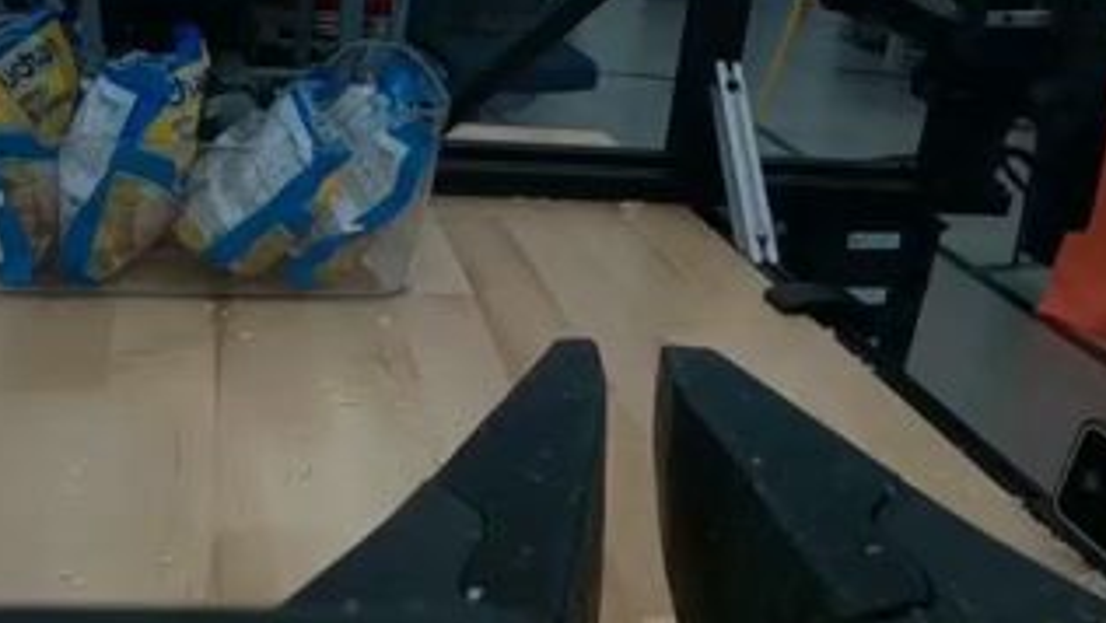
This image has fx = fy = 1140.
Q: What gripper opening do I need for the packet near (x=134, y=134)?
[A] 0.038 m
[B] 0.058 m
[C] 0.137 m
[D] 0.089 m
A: B
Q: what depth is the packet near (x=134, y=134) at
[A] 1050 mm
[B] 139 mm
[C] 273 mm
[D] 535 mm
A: D
